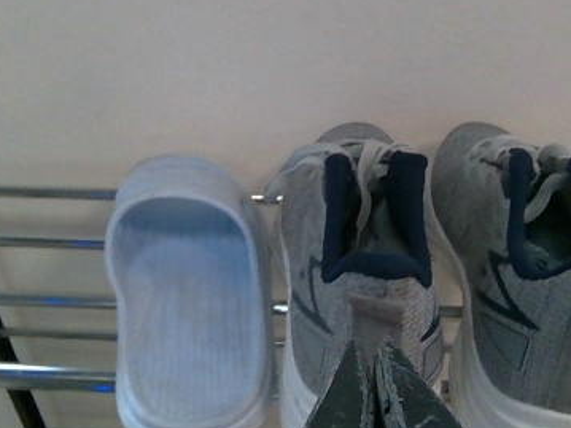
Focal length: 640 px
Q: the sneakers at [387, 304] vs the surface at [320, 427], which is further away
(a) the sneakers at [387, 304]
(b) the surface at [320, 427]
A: a
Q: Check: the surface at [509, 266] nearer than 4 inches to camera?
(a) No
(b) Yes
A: a
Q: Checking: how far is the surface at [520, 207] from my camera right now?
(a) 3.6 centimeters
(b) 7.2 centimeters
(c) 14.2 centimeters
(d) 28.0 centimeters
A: d
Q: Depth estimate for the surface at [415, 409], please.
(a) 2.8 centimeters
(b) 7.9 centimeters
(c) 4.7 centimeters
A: b
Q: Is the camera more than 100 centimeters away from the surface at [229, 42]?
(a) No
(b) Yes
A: a
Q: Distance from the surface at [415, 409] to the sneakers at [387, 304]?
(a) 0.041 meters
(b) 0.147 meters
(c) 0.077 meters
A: b
